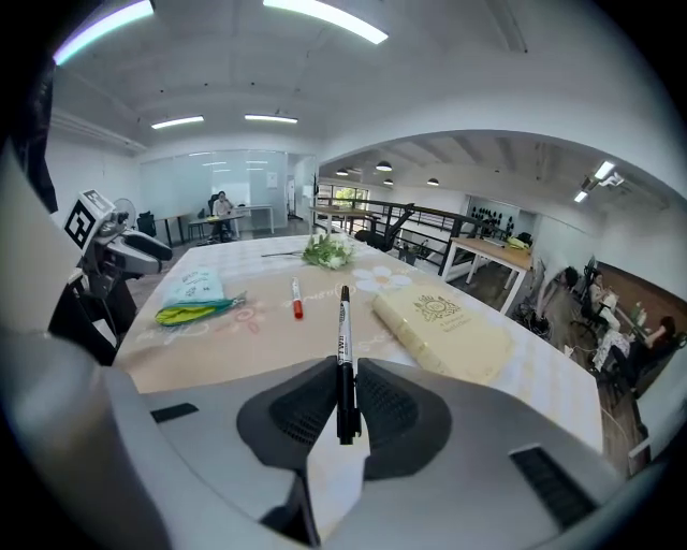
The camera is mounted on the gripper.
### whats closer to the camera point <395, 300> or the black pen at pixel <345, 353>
Going with the black pen at pixel <345, 353>.

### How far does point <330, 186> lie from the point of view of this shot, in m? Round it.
5.16 meters from the camera.

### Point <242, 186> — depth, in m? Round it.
Depth: 3.79 meters.

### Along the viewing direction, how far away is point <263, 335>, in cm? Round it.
It's roughly 24 centimeters from the lens.

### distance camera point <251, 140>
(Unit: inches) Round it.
132 inches.

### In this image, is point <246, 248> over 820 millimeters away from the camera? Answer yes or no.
no

